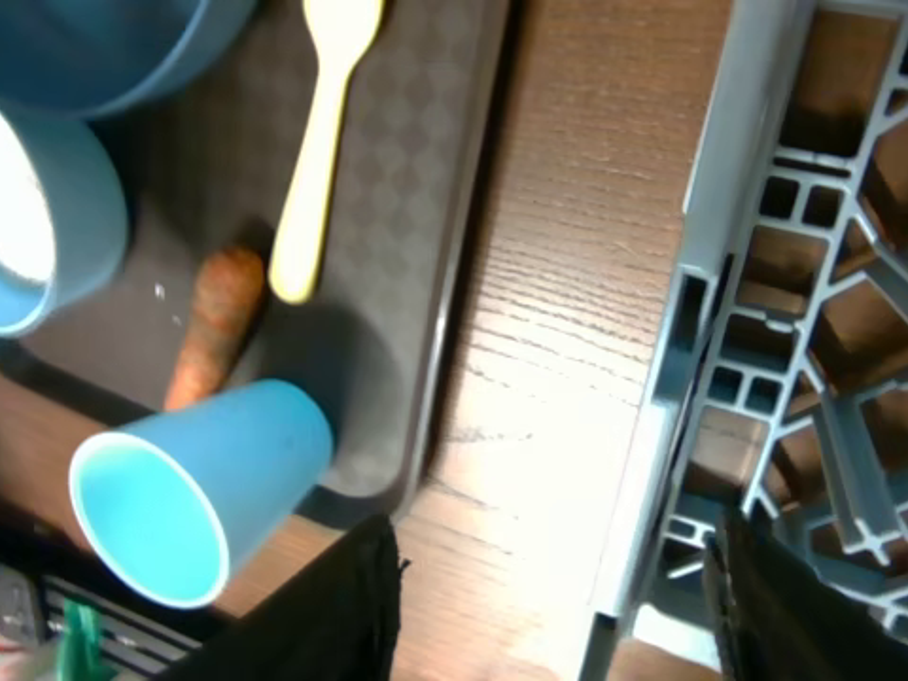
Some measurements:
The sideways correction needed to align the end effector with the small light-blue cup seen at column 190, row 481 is 12.9 cm left.
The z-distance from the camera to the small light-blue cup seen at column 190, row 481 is 22.2 cm.
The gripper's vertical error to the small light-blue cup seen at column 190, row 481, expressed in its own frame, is 6.8 cm down.
